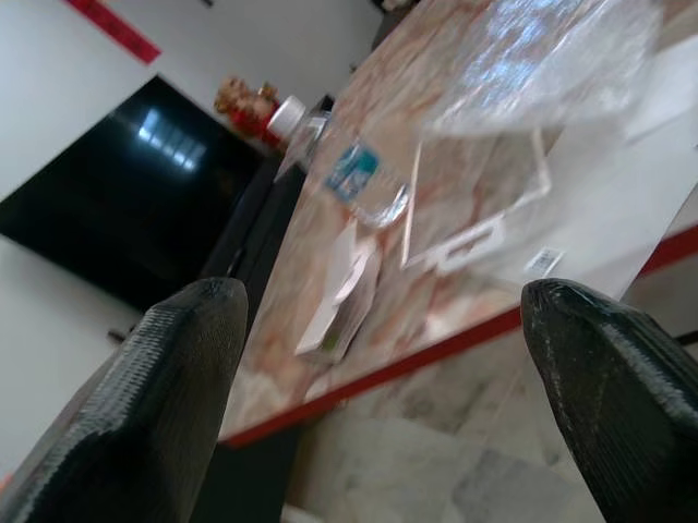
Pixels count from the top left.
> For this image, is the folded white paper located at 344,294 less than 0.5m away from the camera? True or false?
True.
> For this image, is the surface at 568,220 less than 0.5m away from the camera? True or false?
True.
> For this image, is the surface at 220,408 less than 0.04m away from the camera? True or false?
False.
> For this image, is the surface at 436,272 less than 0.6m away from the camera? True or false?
True.
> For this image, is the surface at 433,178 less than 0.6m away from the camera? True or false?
True.
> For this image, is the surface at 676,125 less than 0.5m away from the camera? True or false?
True.
